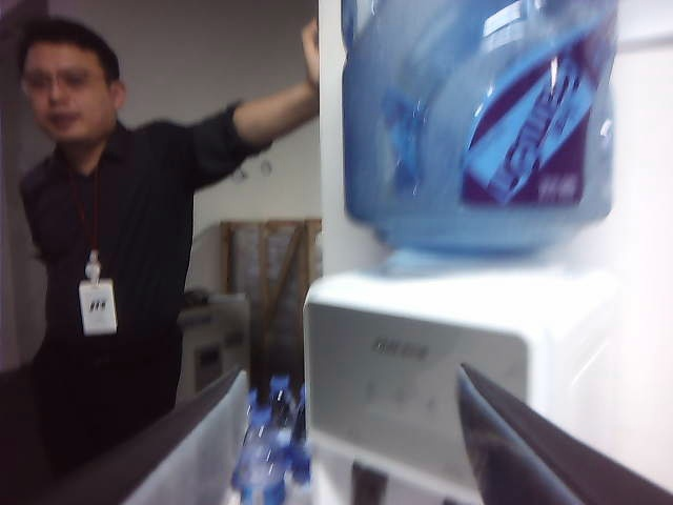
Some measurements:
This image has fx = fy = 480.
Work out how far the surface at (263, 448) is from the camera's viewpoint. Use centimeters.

Around 69 cm

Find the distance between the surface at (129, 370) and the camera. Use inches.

Around 45 in

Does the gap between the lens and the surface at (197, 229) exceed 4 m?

Nope

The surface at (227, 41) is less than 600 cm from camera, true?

Yep

